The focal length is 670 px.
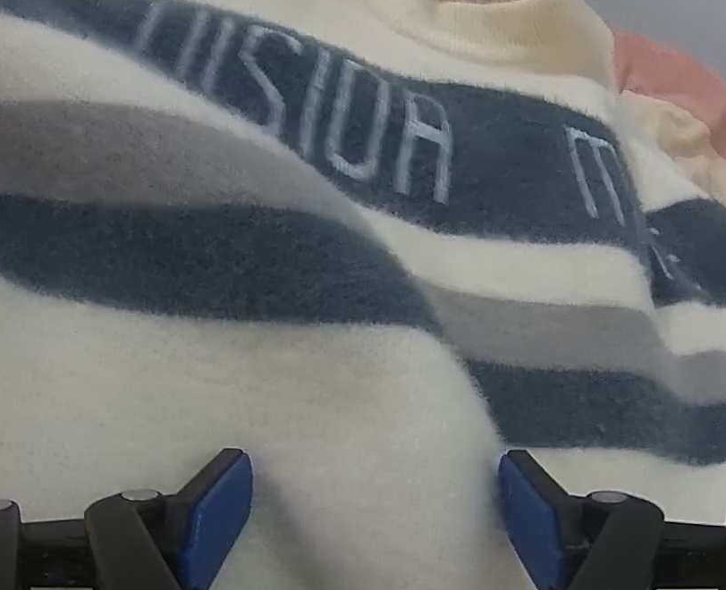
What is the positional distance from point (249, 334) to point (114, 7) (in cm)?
14.3

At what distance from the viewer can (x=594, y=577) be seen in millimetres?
80

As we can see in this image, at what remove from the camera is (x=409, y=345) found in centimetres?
17.4

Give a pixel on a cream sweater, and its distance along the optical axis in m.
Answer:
[216, 321], 0.172 m

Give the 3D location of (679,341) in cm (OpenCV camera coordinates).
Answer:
(15.0, 2.1, 29.2)

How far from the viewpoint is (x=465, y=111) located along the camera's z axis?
0.940 ft

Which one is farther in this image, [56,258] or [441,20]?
[441,20]

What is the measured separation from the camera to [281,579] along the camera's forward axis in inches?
5.75

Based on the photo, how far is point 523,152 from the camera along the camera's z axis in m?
0.29

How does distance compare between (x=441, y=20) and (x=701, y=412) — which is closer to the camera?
(x=701, y=412)

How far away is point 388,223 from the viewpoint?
0.816 feet

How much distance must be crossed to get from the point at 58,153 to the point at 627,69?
63.6 cm

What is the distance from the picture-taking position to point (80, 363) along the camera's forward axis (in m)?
0.15

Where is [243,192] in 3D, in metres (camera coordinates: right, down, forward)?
(-0.033, -0.028, 0.181)

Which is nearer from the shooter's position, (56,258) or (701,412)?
(56,258)

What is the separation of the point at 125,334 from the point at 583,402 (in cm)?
15.1

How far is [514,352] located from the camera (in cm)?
22.7

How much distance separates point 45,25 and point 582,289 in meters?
0.21
